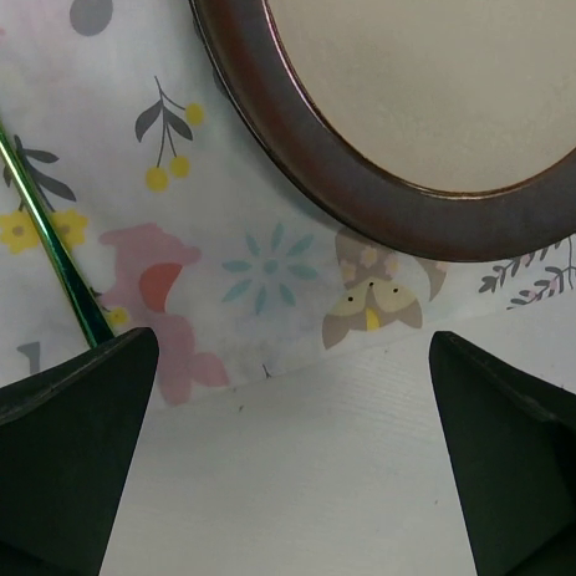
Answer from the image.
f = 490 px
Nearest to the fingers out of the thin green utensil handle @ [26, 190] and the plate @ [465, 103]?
The thin green utensil handle.

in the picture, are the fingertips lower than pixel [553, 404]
No.

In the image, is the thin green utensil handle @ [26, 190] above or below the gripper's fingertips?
Above.

